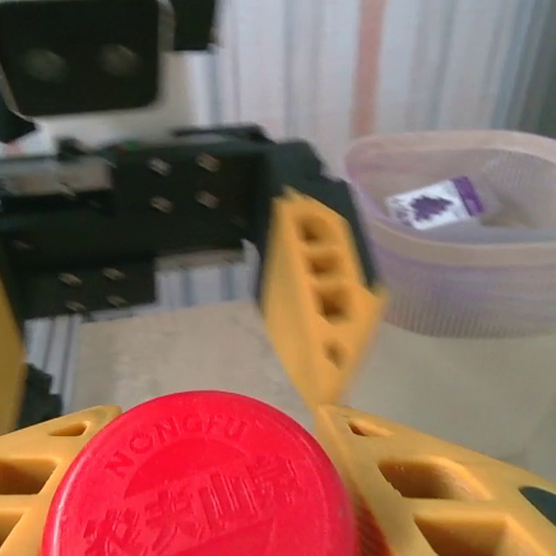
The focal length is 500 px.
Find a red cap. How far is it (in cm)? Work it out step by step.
Location: (195, 473)
Opposite edges: (66, 473), (336, 473)
Apparent size = 336 - 66 = 270 px
Real size ≈ 2.8 cm
Depth = focal length · real size / apparent size = 500 · 2.8 / 270 = 5.2 cm
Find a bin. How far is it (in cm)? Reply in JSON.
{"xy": [497, 301], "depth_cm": 41.2}
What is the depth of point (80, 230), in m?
0.175
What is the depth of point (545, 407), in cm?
51.3
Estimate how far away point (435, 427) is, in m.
0.518
